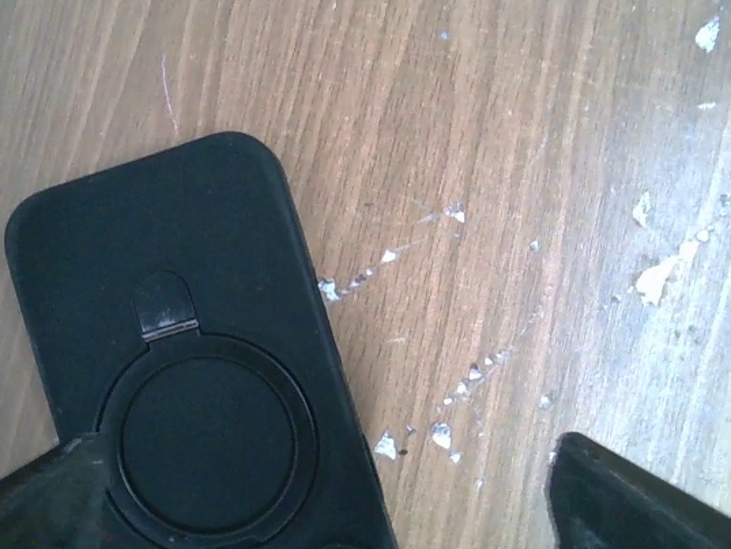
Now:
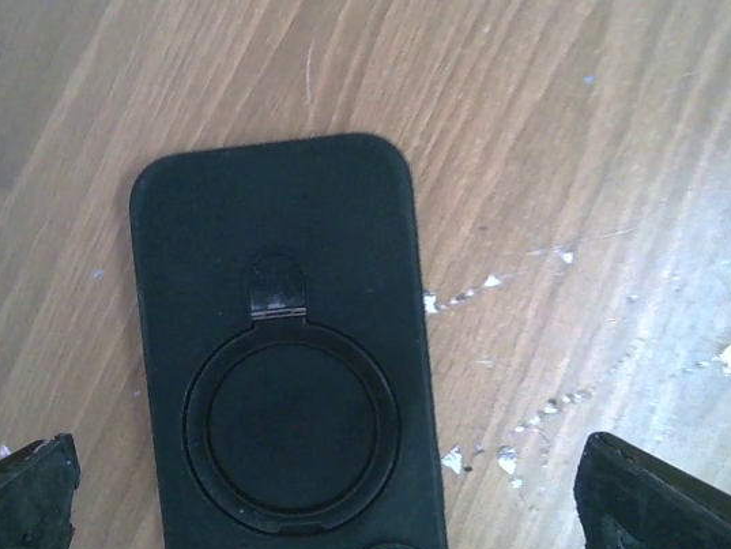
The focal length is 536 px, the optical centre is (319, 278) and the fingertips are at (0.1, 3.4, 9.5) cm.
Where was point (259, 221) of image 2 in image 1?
[136, 241]
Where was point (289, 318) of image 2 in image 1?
[182, 333]
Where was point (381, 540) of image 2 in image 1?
[320, 542]
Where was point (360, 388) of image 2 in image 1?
[268, 391]
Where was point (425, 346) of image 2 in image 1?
[328, 335]
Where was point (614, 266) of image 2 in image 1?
[509, 216]
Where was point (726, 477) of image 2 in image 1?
[666, 409]
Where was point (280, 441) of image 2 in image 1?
[198, 461]
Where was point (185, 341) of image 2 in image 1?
[84, 376]
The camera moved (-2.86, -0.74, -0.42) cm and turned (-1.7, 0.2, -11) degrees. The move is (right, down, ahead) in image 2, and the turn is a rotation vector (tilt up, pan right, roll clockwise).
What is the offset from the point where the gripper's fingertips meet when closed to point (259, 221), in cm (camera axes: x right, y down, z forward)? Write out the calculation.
Match in image 1: (136, 241)
Lens distortion: small
With the camera's turn undone = (136, 241) rotated by (1.7, -0.2, 11) degrees = (145, 190)
Disparity in x = 145 − 259 = -114 px
Pixels from centre = 145 − 319 = -174 px
Depth = (focal length × move right − pixels from centre × move ahead) ÷ disparity = (536 × (-2.86) − (-174) × (-0.42)) ÷ (-114) = (-1532.96 − 73.08) ÷ (-114) = -1606.04 ÷ (-114) = 14.1 cm
Right of the camera = (x − centre x) × depth ÷ focal length = (259 − 319) × 14.1 ÷ 536 = -1.6 cm
Down from the camera = (y − centre y) × depth ÷ focal length = (221 − 278) × 14.1 ÷ 536 = -1.5 cm
Offset = (right, down, depth) − fingertips = (-1.6, -1.5, 14.1) − (0.1, 3.4, 9.5) = (-1.7, -4.9, 4.6) cm
Between the fingers? no
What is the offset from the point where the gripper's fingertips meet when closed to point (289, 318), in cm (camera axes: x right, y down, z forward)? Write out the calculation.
Match in image 1: (182, 333)
Lens distortion: small
With the camera's turn undone = (182, 333) rotated by (1.7, -0.2, 11) degrees = (174, 290)
Disparity in x = 174 − 289 = -115 px
Pixels from centre = 174 − 319 = -145 px
Depth = (focal length × move right − pixels from centre × move ahead) ÷ disparity = (536 × (-2.86) − (-145) × (-0.42)) ÷ (-115) = (-1532.96 − 60.9) ÷ (-115) = -1593.86 ÷ (-115) = 13.9 cm
Right of the camera = (x − centre x) × depth ÷ focal length = (289 − 319) × 13.9 ÷ 536 = -0.8 cm
Down from the camera = (y − centre y) × depth ÷ focal length = (318 − 278) × 13.9 ÷ 536 = 1.0 cm
Offset = (right, down, depth) − fingertips = (-0.8, 1.0, 13.9) − (0.1, 3.4, 9.5) = (-0.9, -2.4, 4.4) cm
Between the fingers? no
